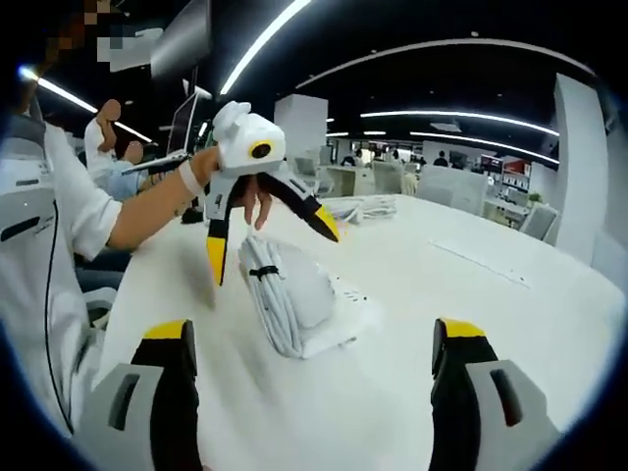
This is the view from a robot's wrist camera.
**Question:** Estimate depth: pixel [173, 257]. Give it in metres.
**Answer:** 0.308 m from the camera.

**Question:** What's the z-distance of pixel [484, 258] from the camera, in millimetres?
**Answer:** Its depth is about 346 mm.

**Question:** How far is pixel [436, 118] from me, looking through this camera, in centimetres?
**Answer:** Depth: 360.9 cm.

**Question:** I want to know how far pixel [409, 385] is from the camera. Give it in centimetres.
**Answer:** About 12.3 cm from the camera.

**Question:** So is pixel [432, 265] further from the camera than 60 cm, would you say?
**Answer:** Nope

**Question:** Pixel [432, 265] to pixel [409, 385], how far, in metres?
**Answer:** roughly 0.252 m

